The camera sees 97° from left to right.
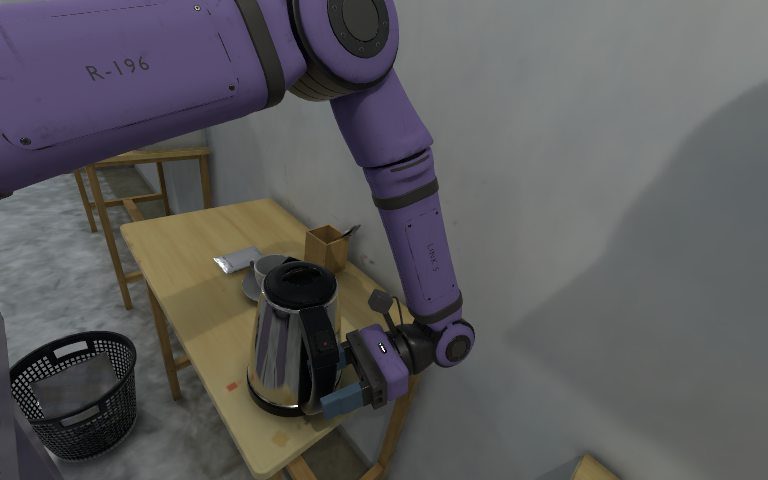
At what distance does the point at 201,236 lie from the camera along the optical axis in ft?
3.075

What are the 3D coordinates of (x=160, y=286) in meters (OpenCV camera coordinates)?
(-0.496, 0.103, 0.751)

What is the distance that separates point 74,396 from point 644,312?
1571 millimetres

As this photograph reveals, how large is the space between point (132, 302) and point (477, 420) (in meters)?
1.697

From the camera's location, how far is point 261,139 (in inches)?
45.35

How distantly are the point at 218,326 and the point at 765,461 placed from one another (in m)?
0.858

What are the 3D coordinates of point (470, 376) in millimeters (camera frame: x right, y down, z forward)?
(189, 299, 741)

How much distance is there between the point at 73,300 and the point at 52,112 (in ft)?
6.370

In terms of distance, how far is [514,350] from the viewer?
2.112 feet

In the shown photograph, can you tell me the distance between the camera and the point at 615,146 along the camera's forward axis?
0.451 meters

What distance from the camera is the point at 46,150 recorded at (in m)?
0.197

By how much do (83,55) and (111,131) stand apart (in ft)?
0.139

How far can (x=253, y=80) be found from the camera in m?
0.256

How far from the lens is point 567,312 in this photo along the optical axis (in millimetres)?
553

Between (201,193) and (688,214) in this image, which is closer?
(688,214)

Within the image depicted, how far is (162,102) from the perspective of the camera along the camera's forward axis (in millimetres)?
224

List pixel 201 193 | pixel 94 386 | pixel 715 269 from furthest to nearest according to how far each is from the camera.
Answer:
pixel 201 193, pixel 94 386, pixel 715 269

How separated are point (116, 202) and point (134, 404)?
1437 millimetres

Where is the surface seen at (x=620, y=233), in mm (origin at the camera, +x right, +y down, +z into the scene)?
(330, -9, 472)

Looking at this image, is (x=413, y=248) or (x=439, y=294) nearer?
(x=413, y=248)

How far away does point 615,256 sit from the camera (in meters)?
0.484

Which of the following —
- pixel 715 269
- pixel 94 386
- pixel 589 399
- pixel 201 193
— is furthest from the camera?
pixel 201 193

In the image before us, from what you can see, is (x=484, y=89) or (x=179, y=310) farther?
(x=179, y=310)
